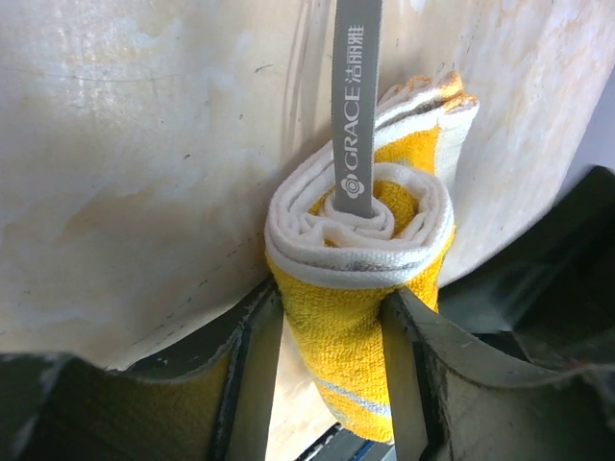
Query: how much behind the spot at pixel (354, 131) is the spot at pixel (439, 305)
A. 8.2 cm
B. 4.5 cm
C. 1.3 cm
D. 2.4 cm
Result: A. 8.2 cm
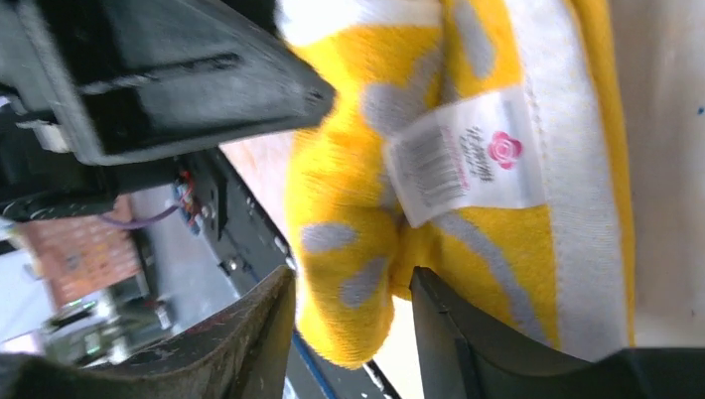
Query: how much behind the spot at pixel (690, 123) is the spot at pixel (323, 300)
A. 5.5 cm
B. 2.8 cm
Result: A. 5.5 cm
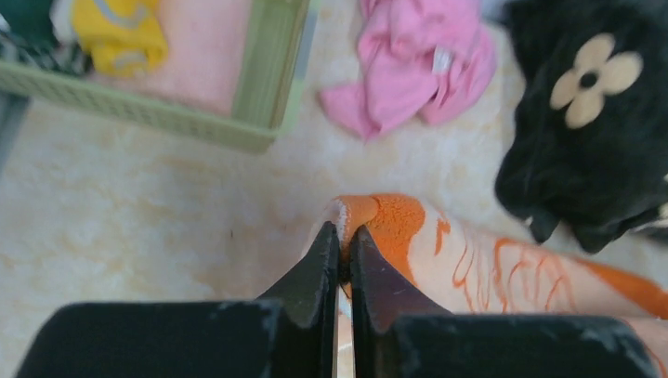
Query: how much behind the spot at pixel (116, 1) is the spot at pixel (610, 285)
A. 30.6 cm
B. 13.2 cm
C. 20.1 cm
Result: C. 20.1 cm
